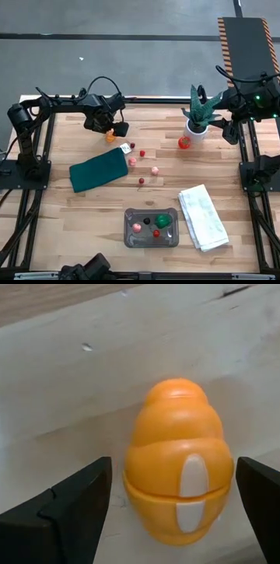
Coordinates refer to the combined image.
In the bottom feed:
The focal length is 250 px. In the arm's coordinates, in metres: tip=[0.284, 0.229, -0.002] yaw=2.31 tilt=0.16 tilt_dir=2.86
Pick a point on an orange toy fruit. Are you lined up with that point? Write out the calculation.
Orange toy fruit: pixel (178, 461)
Where the gripper would land: (179, 470)
Gap right in the picture ≈ -0.005 m
Gap up in the picture ≈ 0.013 m
Picture right, in the arm's axes = (cos(yaw), sin(yaw)) = (cos(2.31), sin(2.31)) = (-0.674, 0.739)
Picture up, in the arm's axes = (-sin(yaw), cos(yaw)) = (-0.739, -0.674)
Move = gap right × picture right + gap up × picture up = -0.005 × (-0.674, 0.739) + 0.013 × (-0.739, -0.674) = (-0.006, -0.012) m
Target = tip + move = (0.284, 0.229) + (-0.006, -0.012) = (0.278, 0.217) m
Length of the move = √((-0.006)² + (-0.012)²) = 0.013 m
Lined up (within 0.02 m)? 0.013 < 0.02, so yes
